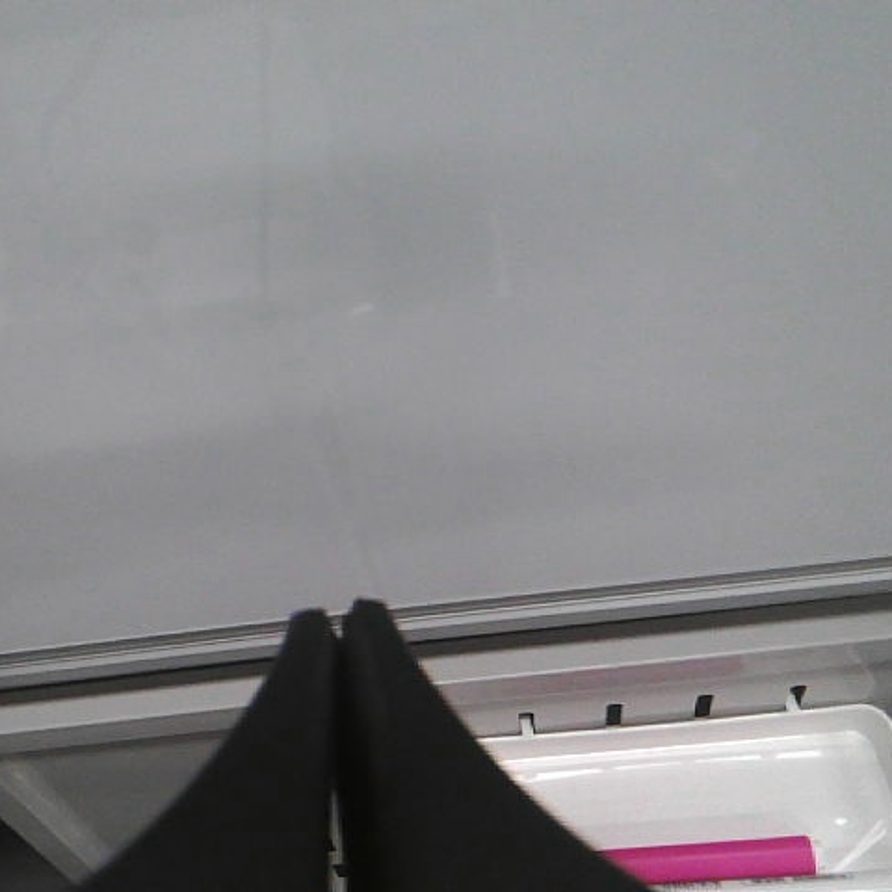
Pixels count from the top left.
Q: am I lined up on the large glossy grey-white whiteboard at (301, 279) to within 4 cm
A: yes
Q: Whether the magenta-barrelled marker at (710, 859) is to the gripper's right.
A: yes
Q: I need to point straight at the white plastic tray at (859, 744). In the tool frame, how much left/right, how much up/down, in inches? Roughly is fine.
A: right 9 in; down 8 in
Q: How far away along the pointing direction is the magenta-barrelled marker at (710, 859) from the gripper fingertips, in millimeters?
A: 199 mm
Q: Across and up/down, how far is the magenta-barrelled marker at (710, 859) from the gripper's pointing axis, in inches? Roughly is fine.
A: right 6 in; down 9 in
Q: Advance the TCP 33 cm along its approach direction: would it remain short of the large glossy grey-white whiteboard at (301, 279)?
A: no
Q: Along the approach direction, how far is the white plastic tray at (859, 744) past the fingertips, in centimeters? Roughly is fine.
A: 24 cm
